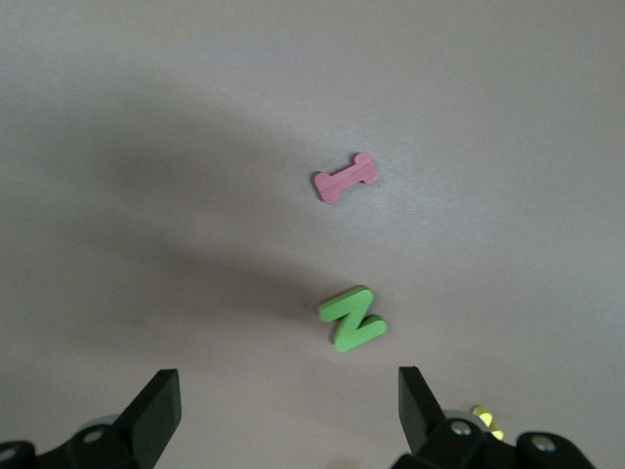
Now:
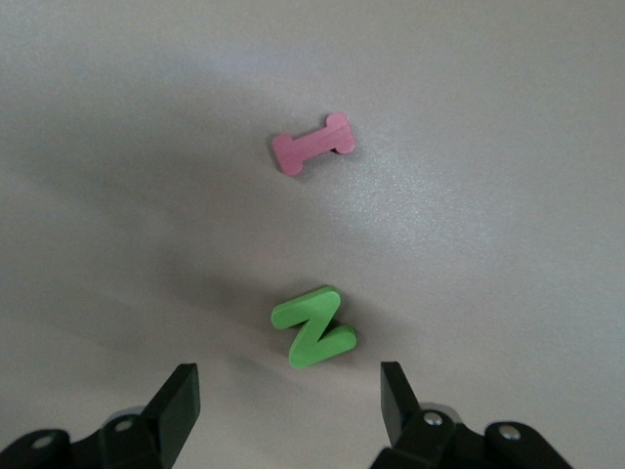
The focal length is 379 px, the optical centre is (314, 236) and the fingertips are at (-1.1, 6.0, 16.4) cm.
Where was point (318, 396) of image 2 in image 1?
[358, 372]
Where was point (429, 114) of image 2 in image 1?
[432, 147]
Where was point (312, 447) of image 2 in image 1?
[355, 413]
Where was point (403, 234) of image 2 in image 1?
[418, 241]
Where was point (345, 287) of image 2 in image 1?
[374, 285]
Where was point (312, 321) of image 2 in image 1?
[351, 314]
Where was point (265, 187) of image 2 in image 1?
[308, 212]
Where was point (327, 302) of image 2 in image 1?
[362, 299]
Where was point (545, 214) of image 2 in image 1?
[527, 217]
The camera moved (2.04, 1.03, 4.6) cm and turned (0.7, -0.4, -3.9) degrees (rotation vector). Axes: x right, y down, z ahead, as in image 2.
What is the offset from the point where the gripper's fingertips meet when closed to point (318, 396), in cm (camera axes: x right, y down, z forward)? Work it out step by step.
Same point in image 1: (358, 372)
Lens distortion: small
With the camera's turn undone = (358, 372) rotated by (-0.7, 0.4, 3.9) degrees = (351, 380)
Shift in x = 351 − 318 = 33 px
Pixels from centre = 351 − 314 = 37 px
Depth = (focal length × move right − pixels from centre × move ahead) / shift = (379 × 2.04 − 37 × 4.6) / 33 = (773.16 − 170.2) / 33 = 602.96 / 33 = 18.3 cm
Right of the camera = (x − centre x) × depth / focal length = (318 − 314) × 18.3 / 379 = 0.2 cm
Down from the camera = (y − centre y) × depth / focal length = (396 − 236) × 18.3 / 379 = 7.7 cm
Offset = (right, down, depth) − fingertips = (0.2, 7.7, 18.3) − (-1.1, 6.0, 16.4) = (1.3, 1.7, 1.9) cm
Is that point where the fingertips would close? no
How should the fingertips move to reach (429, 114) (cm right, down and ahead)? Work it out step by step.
Same point in image 1: (432, 147)
Lens distortion: small
With the camera's turn undone = (432, 147) rotated by (-0.7, 0.4, 3.9) degrees = (440, 160)
Shift in y = 160 − 114 = 46 px
Pixels from centre = 160 − 236 = -76 px
Depth = (focal length × move down − pixels from centre × move ahead) / shift = (379 × 1.03 − (-76) × 4.6) / 46 = (390.37 − (-349.6)) / 46 = 739.97 / 46 = 16.1 cm
Right of the camera = (x − centre x) × depth / focal length = (429 − 314) × 16.1 / 379 = 4.9 cm
Down from the camera = (y − centre y) × depth / focal length = (114 − 236) × 16.1 / 379 = -5.2 cm
Offset = (right, down, depth) − fingertips = (4.9, -5.2, 16.1) − (-1.1, 6.0, 16.4) = (6.0, -11.2, -0.3) cm
Is that point where the fingertips would close? no
